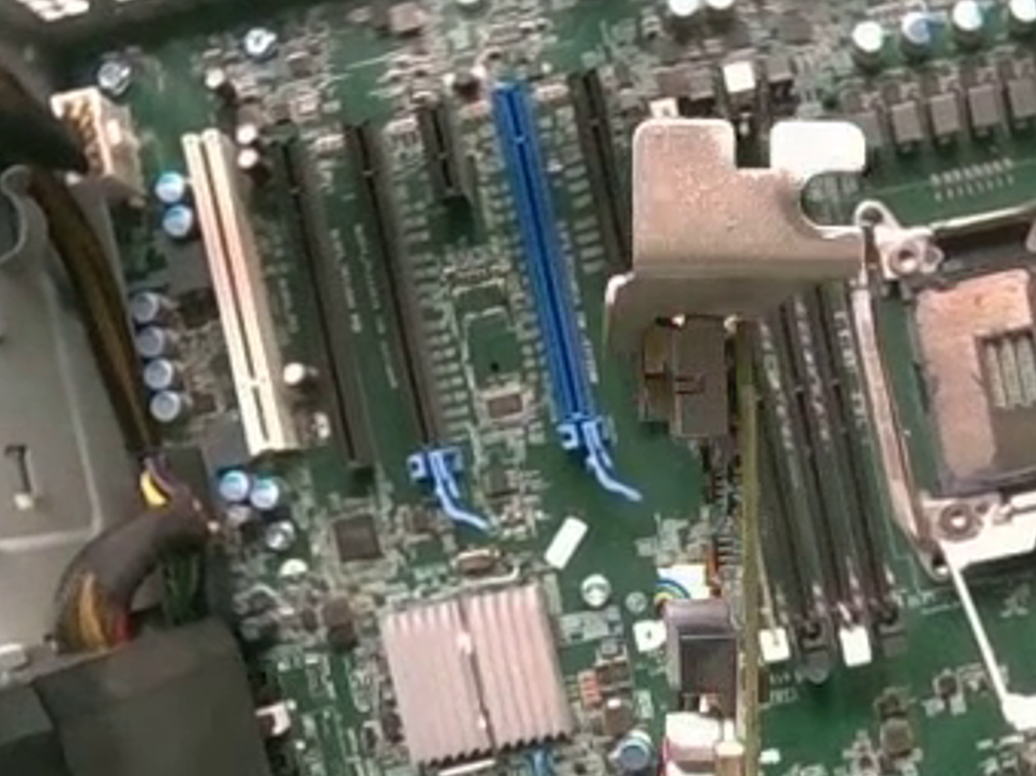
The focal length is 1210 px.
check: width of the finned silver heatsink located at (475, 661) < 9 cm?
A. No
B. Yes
B
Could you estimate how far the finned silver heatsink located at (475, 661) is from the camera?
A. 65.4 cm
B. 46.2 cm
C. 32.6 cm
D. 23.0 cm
C
